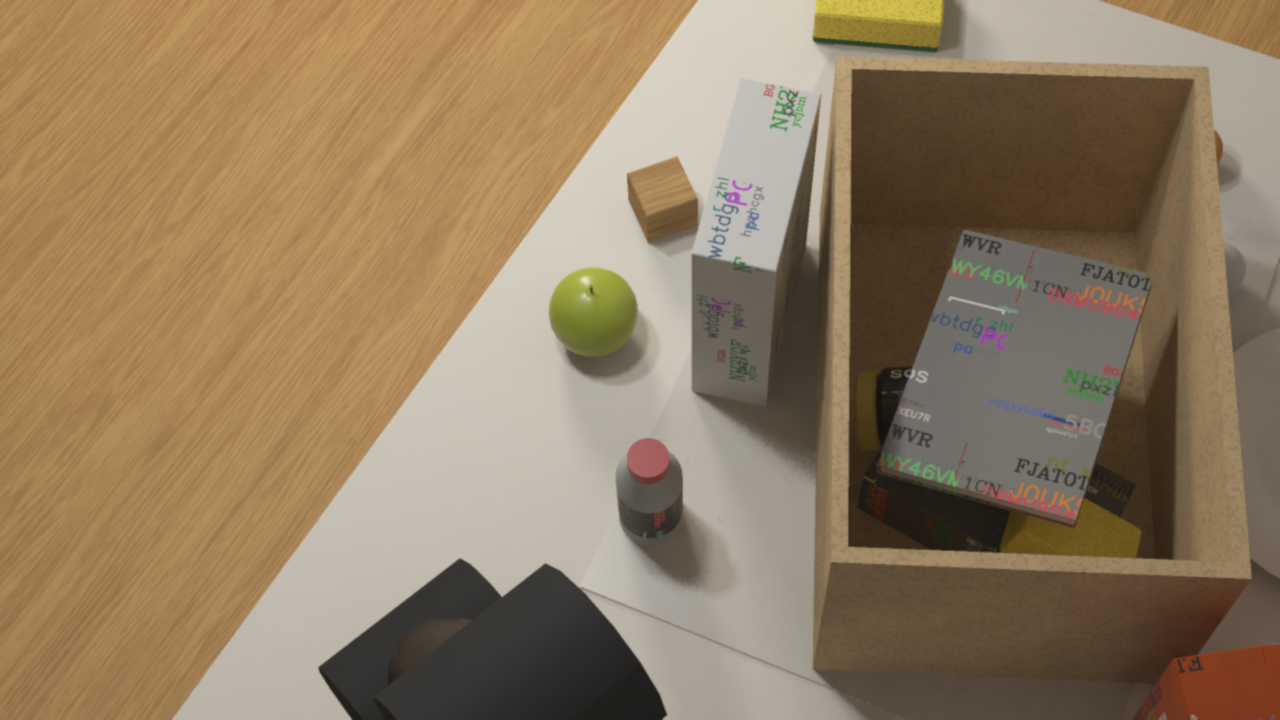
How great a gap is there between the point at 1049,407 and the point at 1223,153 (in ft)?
1.272

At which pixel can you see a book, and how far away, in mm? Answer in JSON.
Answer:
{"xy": [1016, 377], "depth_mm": 1406}

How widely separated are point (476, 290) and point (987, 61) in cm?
106.4

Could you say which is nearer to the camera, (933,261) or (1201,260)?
(1201,260)

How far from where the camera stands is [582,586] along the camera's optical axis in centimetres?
151.0

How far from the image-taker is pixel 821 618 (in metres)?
1.378

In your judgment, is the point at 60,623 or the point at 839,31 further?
the point at 60,623

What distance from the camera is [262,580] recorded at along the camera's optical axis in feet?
7.387

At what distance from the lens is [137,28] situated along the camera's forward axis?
258.0cm

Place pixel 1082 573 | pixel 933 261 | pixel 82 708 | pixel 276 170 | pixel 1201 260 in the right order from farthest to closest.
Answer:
pixel 276 170, pixel 82 708, pixel 933 261, pixel 1201 260, pixel 1082 573

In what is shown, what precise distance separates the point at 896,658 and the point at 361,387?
105.0cm

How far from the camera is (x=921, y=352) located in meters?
1.426

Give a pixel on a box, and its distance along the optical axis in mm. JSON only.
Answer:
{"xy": [752, 240], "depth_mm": 1386}

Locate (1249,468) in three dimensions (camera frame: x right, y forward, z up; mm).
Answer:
(456, 1532, -81)

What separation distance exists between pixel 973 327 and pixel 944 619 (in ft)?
0.683

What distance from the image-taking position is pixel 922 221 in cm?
162.8

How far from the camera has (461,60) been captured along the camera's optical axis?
254.7 centimetres

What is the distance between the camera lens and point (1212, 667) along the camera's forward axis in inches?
49.10

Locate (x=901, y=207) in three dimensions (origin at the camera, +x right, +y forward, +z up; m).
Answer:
(0.205, 1.610, 0.120)
